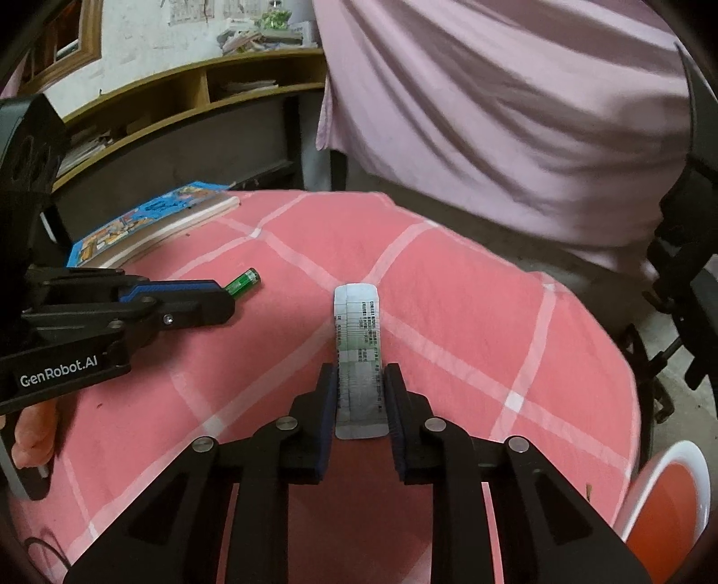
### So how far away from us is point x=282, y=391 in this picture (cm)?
12.0 cm or so.

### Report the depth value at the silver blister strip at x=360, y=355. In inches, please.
Roughly 4.9 in.

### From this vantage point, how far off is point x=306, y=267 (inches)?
Depth: 6.8 in.

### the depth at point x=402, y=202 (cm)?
Estimated at 104.0 cm.

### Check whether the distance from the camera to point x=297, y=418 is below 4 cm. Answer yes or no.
no

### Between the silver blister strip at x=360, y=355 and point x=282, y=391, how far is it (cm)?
The distance is about 4.1 cm.

